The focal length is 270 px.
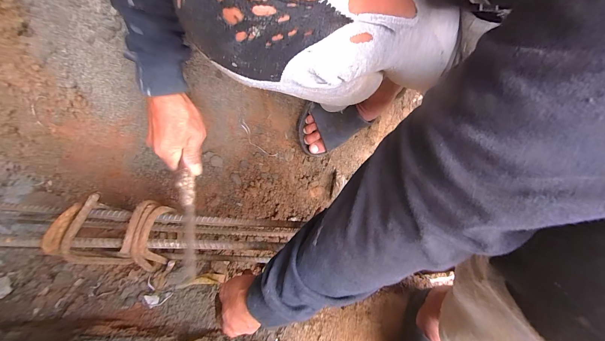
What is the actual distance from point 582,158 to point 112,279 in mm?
668

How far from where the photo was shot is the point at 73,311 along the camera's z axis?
18.73 inches

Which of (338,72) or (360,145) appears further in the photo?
(360,145)

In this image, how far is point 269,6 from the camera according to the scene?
0.478ft

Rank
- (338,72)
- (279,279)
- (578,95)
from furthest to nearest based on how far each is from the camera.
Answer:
(279,279) → (338,72) → (578,95)

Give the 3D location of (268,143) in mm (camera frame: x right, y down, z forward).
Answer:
(-73, -57, 568)

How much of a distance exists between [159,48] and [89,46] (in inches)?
9.42

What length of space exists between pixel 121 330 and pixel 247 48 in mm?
465

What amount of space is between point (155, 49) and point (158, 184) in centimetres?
32.4

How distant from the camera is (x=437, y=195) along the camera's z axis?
0.436 feet

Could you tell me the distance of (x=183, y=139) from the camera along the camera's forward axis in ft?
1.21

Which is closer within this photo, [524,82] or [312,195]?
[524,82]

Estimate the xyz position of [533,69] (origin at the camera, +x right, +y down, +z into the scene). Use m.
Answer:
(0.078, -0.034, 0.090)

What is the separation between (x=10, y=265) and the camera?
51.5 centimetres

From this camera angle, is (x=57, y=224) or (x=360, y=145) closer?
(x=57, y=224)

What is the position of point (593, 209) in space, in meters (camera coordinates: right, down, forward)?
(0.108, 0.014, 0.099)

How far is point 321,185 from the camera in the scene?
592 millimetres

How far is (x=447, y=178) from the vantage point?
125mm

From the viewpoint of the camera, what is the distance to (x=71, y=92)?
1.525 feet

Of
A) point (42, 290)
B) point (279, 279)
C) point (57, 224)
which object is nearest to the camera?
point (279, 279)

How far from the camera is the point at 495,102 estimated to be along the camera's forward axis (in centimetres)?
10.2

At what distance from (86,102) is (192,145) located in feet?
0.88

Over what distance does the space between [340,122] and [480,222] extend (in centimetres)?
41.4
